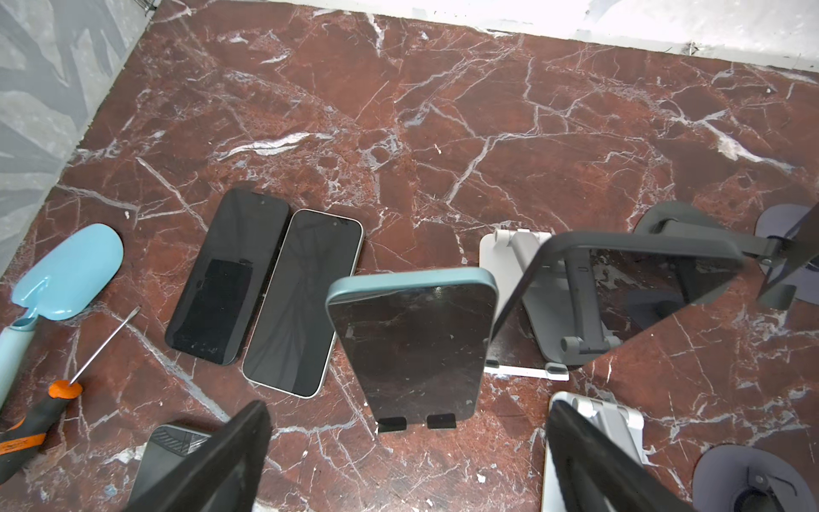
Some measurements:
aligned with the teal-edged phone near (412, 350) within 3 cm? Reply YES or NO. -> YES.
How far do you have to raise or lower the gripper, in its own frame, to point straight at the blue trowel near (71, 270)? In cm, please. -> Down: 4.5 cm.
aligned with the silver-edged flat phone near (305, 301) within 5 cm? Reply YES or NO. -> NO.
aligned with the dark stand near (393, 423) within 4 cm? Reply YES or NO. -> NO.
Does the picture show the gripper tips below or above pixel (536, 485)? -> Above.
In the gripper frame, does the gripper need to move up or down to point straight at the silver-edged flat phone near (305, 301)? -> Down.
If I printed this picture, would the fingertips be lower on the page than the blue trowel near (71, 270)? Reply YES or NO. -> YES.
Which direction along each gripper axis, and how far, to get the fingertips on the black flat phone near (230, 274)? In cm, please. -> Left: 16.0 cm, down: 4.5 cm, forward: 16.3 cm.
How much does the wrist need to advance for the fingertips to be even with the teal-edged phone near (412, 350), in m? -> 0.042 m.
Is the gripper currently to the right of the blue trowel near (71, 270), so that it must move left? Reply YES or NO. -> YES.
